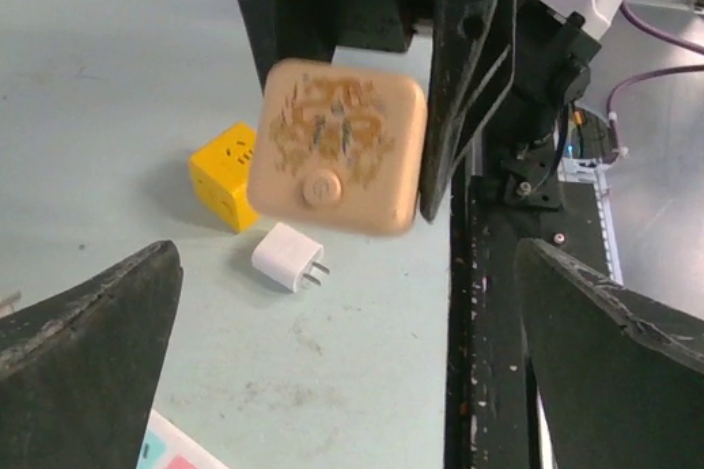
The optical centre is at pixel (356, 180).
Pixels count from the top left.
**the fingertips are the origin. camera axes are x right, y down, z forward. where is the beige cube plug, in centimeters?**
(-0.5, -1.9, 4.8)

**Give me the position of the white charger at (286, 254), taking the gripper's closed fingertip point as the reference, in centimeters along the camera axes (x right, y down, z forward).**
(-5.4, 4.1, 31.8)

